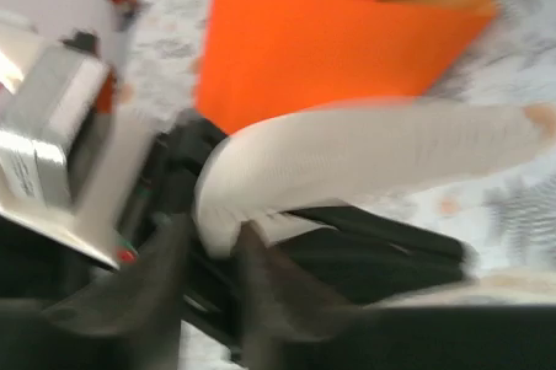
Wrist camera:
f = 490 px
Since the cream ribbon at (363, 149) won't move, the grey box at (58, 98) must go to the right in the image to meet it.
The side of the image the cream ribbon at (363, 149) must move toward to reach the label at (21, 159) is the left.
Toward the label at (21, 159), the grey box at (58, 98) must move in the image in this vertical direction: down.
